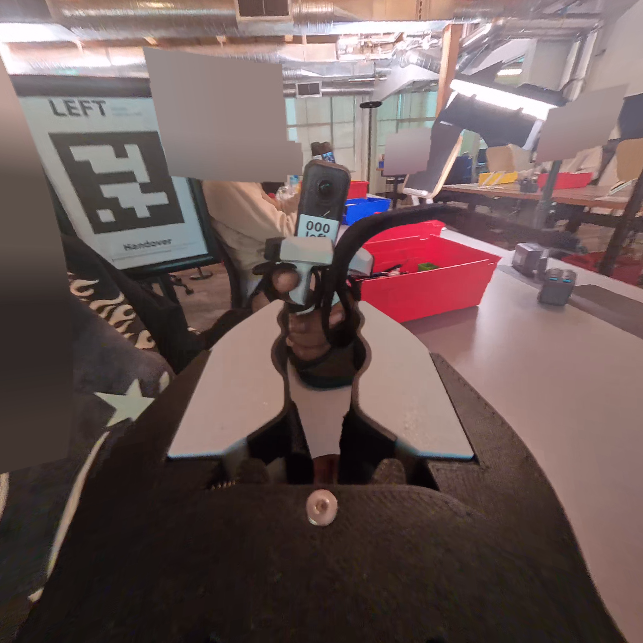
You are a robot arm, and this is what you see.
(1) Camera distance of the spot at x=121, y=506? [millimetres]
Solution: 53
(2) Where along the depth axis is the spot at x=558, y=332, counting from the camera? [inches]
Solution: 18.0
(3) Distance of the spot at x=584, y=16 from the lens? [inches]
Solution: 146.8
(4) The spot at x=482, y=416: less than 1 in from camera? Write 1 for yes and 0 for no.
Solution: 0
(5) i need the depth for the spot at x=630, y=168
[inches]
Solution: 60.6
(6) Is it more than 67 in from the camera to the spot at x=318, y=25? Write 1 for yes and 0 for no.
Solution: 1
